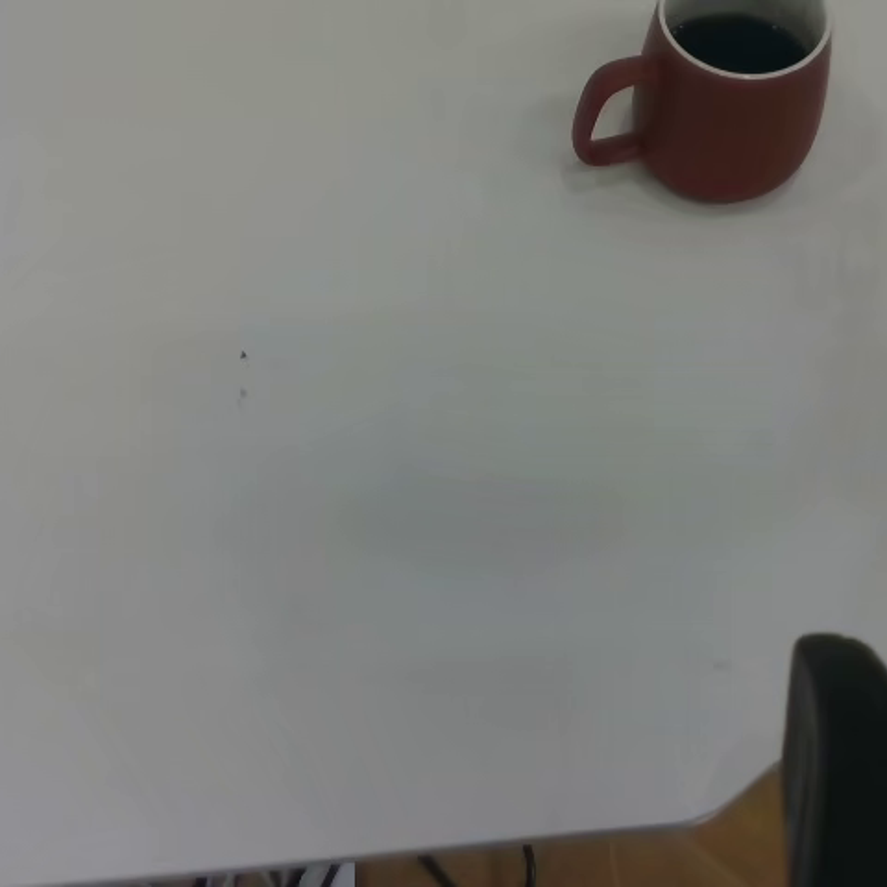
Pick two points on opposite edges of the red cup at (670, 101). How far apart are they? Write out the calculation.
Real span ≈ 11.5 cm
Opposite edges: (581, 101), (823, 101)
Span in the image = 823 - 581 = 242 px
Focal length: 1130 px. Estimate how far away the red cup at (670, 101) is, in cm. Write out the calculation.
Distance from the camera = focal length × real span / span in the image = 1130 × 11.5 / 242 = 53.7 cm
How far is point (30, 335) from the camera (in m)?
0.565
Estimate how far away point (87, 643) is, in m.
0.495
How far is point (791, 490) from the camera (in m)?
0.522
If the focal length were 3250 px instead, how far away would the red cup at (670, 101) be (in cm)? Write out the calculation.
Distance from the camera = focal length × real span / span in the image = 3250 × 11.5 / 242 = 154.4 cm
